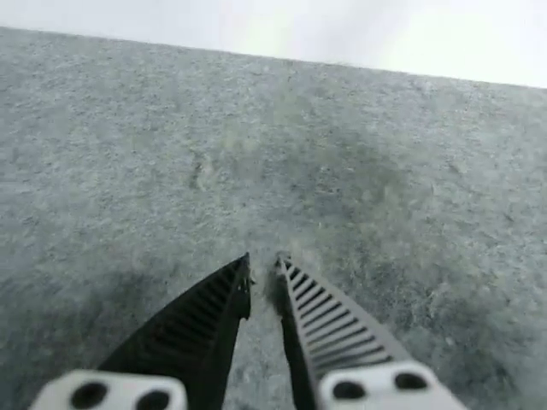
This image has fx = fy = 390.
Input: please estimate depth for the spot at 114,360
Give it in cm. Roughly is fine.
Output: 8 centimetres
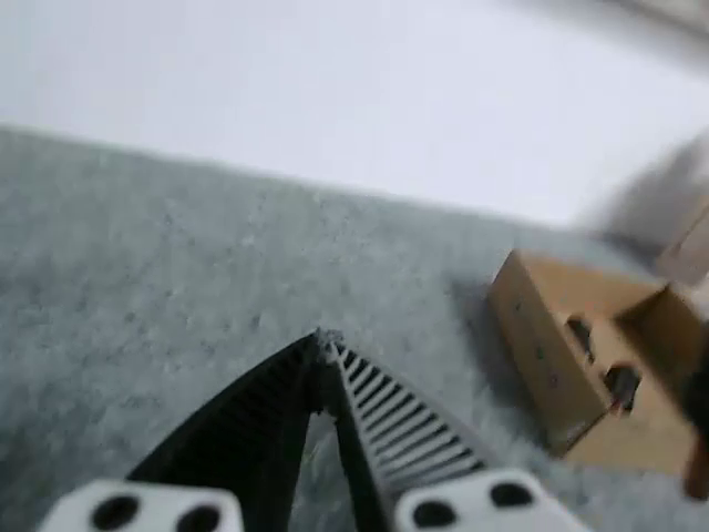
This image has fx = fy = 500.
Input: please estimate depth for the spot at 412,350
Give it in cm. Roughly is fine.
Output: 32 centimetres
